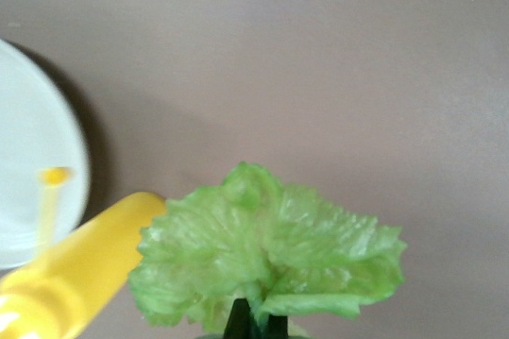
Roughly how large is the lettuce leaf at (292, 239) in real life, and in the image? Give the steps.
Real span ≈ 10.4 cm
Opposite edges: (142, 256), (399, 228)
Apparent span = √((399 − 142)² + (256 − 228)²) = 259 px
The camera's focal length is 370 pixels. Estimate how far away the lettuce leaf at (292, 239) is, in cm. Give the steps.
Depth = focal length × real span / apparent span = 370 × 10.4 / 259 = 14.9 cm
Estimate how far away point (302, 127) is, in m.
0.280
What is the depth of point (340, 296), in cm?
13.4
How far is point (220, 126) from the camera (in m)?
0.282
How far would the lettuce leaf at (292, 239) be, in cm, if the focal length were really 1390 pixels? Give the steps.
Depth = focal length × real span / apparent span = 1390 × 10.4 / 259 = 55.8 cm
